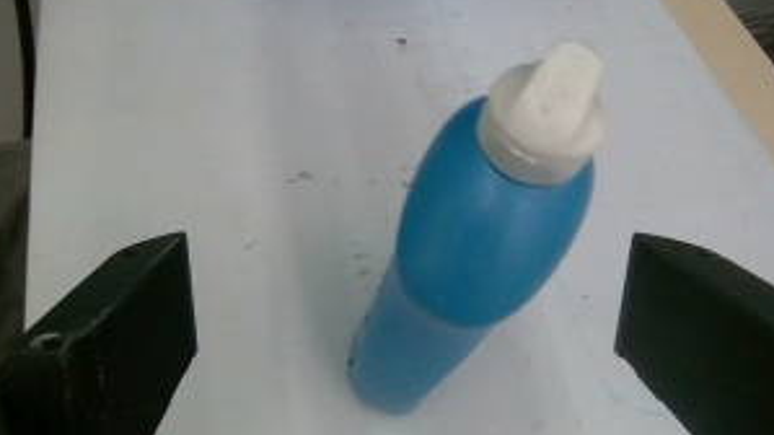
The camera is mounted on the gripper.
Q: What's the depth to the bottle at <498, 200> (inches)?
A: I'd estimate 6.1 in.
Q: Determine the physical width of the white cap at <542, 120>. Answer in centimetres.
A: Looks like 3.1 cm.
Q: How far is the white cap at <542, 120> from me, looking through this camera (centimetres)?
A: It's roughly 14.3 cm from the lens.
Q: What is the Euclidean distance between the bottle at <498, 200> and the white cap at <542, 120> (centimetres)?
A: Roughly 2.5 cm.
